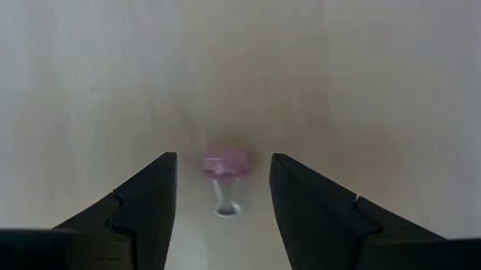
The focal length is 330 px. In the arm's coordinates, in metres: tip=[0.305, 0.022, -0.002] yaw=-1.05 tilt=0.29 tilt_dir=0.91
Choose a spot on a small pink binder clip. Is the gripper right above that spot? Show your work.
Small pink binder clip: pixel (224, 166)
Spot straight below the gripper: (224, 160)
Gap right in the picture ≈ 0.000 m
Gap up in the picture ≈ -0.002 m
Picture right, in the arm's axes = (cos(yaw), sin(yaw)) = (cos(-1.05), sin(-1.05)) = (0.498, -0.867)
Picture up, in the arm's axes = (-sin(yaw), cos(yaw)) = (0.867, 0.498)
Move = gap right × picture right + gap up × picture up = 0.000 × (0.498, -0.867) + (-0.002) × (0.867, 0.498) = (-0.002, -0.001) m
Goal = tip + move = (0.305, 0.022) + (-0.002, -0.001) = (0.303, 0.021) m
Distance to move = √((-0.002)² + (-0.001)²) = 0.002 m
Lined up (within 0.02 m)? 0.002 < 0.02, so yes
